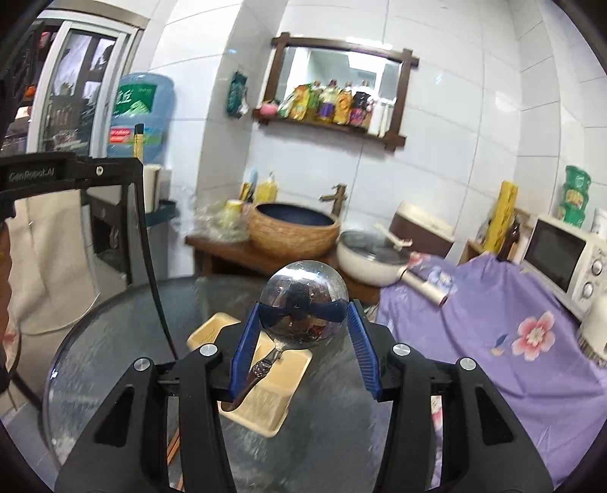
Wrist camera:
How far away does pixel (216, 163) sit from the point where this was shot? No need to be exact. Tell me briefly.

96 cm, roughly.

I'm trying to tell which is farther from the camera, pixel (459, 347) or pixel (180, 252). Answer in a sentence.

Pixel (180, 252) is further.

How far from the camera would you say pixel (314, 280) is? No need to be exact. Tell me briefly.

12 cm.

